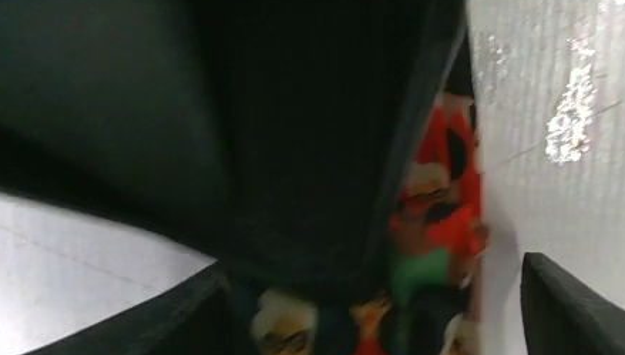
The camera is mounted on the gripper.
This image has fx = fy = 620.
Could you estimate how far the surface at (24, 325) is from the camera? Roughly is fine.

171 mm

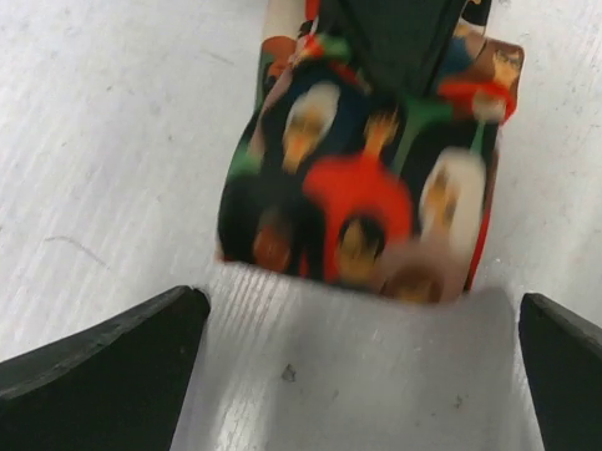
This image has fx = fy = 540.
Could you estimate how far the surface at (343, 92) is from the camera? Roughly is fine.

119 mm

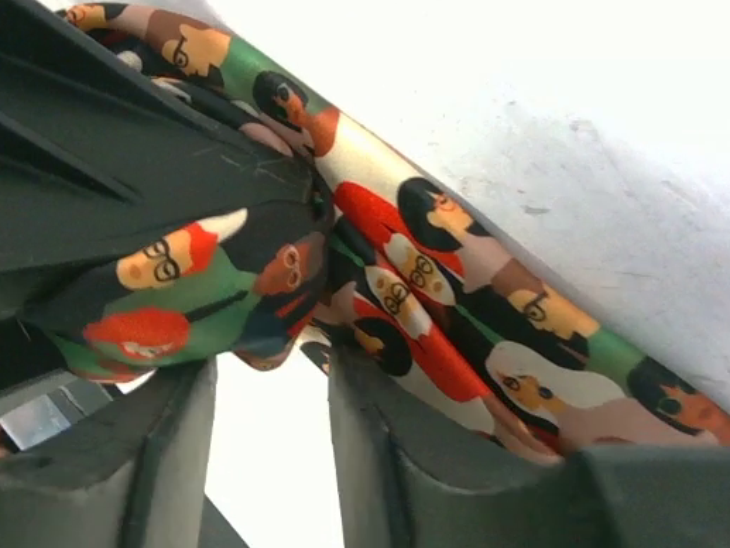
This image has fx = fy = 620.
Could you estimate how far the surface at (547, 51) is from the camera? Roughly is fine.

89 mm

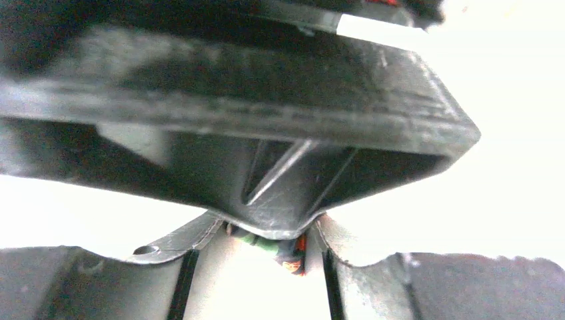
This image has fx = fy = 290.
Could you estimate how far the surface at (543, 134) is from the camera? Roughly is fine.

158 mm

